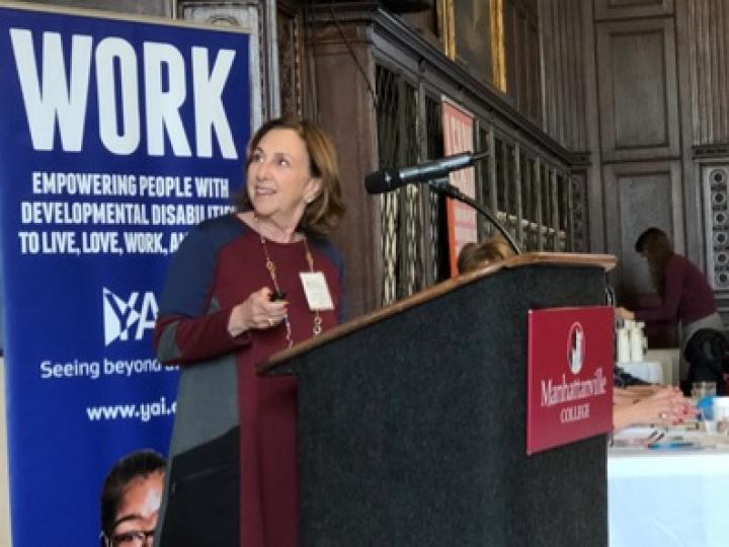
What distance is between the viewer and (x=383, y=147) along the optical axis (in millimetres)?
5668

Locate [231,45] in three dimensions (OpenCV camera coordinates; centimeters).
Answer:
(-38, -65, 404)

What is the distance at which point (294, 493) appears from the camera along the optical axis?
241cm

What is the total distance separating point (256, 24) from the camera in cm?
439

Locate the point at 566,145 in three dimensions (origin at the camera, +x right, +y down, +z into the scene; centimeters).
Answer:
(189, -120, 1320)

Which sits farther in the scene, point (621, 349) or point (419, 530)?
point (621, 349)

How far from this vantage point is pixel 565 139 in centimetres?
1326

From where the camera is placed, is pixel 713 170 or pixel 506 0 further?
pixel 713 170

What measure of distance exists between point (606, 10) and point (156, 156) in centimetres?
1017

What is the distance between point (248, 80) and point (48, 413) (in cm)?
113

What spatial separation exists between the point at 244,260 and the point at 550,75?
36.0 feet

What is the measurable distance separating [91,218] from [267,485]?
148 cm

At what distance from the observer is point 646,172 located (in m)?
13.1

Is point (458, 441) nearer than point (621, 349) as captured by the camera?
Yes

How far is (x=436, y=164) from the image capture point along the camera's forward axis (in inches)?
97.3

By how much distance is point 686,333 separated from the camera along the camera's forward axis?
9.73 meters

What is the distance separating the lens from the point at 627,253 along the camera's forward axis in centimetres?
1316

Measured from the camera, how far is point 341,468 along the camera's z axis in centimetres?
195

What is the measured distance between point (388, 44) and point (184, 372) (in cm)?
337

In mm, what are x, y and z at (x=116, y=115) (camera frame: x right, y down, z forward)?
(-661, -421, 3758)

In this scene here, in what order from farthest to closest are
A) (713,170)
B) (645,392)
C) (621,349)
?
1. (713,170)
2. (621,349)
3. (645,392)

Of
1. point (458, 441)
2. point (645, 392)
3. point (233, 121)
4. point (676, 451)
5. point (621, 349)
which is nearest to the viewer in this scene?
point (458, 441)

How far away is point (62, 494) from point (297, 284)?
1.31m
